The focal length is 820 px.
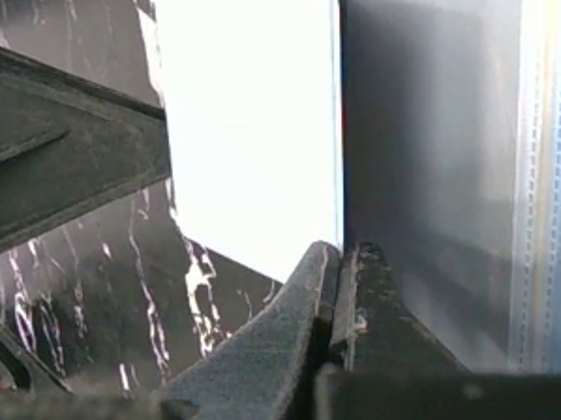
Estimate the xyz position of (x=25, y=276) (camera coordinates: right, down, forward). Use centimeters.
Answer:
(-13.1, 3.4, 44.7)

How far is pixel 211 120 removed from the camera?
0.683 feet

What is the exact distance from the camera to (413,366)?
85mm

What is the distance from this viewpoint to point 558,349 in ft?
0.438

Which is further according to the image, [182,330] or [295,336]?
[182,330]

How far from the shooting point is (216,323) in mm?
274

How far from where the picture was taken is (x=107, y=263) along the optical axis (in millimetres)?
343

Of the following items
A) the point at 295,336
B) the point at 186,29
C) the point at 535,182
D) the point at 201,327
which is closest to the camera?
the point at 295,336

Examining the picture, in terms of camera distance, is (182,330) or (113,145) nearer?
(113,145)

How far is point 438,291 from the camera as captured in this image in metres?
0.150

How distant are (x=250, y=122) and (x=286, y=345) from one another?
0.106 metres

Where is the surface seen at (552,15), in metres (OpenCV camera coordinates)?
(0.041, -0.029, 0.116)

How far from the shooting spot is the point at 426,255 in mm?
151

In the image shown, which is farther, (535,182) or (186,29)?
(186,29)

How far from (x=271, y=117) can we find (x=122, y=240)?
15.3 cm

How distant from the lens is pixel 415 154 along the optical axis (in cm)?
14.9

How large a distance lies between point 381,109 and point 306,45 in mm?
24

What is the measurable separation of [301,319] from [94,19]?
0.218m

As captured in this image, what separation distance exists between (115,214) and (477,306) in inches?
8.06

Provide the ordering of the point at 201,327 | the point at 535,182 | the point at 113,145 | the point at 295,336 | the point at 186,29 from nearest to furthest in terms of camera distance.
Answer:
the point at 295,336 → the point at 535,182 → the point at 186,29 → the point at 113,145 → the point at 201,327

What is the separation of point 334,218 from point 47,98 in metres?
0.100

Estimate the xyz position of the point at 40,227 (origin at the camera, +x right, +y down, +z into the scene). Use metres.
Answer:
(-0.065, 0.004, 0.233)

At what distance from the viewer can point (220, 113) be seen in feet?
0.668
